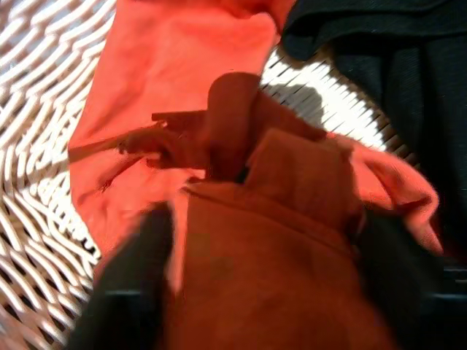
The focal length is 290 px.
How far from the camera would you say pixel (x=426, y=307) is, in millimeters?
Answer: 73 mm.
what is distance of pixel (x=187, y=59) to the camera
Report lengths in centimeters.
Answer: 21.2 cm.
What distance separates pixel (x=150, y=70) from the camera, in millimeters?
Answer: 215 mm.
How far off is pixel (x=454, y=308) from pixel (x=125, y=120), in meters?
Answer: 0.205 m.
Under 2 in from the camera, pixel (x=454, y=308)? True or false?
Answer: False.
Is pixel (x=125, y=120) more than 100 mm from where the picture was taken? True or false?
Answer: True.
